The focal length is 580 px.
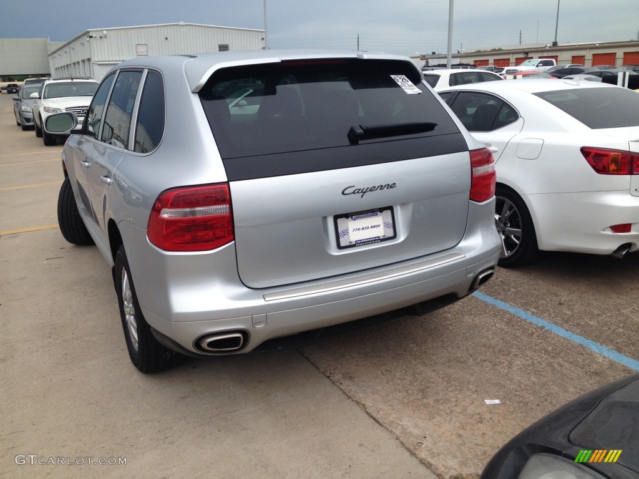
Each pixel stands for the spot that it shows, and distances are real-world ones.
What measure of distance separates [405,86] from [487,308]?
188cm

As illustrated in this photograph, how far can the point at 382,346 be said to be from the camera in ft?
12.5

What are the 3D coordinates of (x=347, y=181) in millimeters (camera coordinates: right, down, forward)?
(137, -282, 2826)

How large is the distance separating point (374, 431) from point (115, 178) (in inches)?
78.6

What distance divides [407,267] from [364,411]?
2.59 feet

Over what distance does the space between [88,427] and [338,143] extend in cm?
194

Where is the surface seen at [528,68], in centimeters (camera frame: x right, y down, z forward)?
(1339, -1096, 3734)

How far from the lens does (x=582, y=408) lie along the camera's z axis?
6.21 feet

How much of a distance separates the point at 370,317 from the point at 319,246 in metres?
0.57

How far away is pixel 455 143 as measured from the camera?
3250mm

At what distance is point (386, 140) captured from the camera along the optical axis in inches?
119

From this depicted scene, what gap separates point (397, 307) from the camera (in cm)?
306

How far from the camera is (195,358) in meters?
3.74

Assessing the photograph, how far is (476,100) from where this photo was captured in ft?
18.6

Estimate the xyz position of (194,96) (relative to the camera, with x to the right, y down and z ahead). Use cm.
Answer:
(-62, -70, 288)

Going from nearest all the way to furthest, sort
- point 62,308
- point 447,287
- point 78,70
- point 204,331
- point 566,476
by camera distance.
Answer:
point 566,476
point 204,331
point 447,287
point 62,308
point 78,70

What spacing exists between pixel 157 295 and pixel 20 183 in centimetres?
892

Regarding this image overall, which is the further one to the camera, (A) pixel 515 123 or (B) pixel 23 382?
(A) pixel 515 123

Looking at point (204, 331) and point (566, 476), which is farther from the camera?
point (204, 331)

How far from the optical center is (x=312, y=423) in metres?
3.00

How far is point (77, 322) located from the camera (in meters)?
4.29

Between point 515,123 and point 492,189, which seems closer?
point 492,189

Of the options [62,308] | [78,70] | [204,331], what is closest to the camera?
[204,331]
